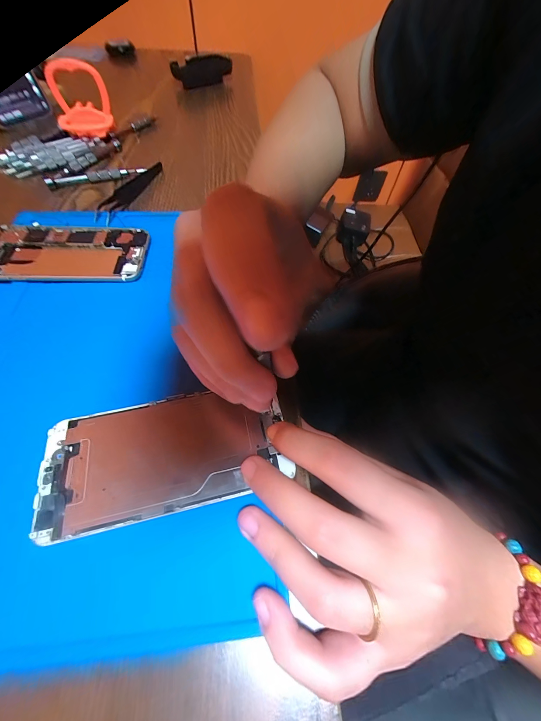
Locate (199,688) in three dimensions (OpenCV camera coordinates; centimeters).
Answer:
(-2.9, 13.5, 11.1)

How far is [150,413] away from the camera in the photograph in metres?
0.165

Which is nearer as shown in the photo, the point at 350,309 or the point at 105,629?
the point at 105,629

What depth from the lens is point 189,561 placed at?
13.3 centimetres

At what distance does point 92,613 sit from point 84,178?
0.381 metres

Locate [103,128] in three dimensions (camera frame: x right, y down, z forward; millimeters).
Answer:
(-214, -296, 345)

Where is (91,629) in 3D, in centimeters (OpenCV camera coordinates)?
(-7.7, 11.6, 11.6)

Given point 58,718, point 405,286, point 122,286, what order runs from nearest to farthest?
point 58,718
point 122,286
point 405,286

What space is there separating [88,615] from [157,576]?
0.096 feet

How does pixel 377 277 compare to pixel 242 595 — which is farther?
pixel 377 277

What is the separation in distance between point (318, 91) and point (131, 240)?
242 mm

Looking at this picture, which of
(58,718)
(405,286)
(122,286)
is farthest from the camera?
(405,286)

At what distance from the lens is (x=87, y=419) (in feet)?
0.527

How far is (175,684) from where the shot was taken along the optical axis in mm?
112

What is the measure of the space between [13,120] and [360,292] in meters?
0.574

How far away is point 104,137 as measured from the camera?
1.145ft

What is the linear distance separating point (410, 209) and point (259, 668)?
973mm

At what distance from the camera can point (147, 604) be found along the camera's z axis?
0.122 m

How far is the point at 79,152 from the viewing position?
32.2cm

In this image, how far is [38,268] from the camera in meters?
0.225

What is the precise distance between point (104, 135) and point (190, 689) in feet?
1.707

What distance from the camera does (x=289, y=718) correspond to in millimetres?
108

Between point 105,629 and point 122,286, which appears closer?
point 105,629
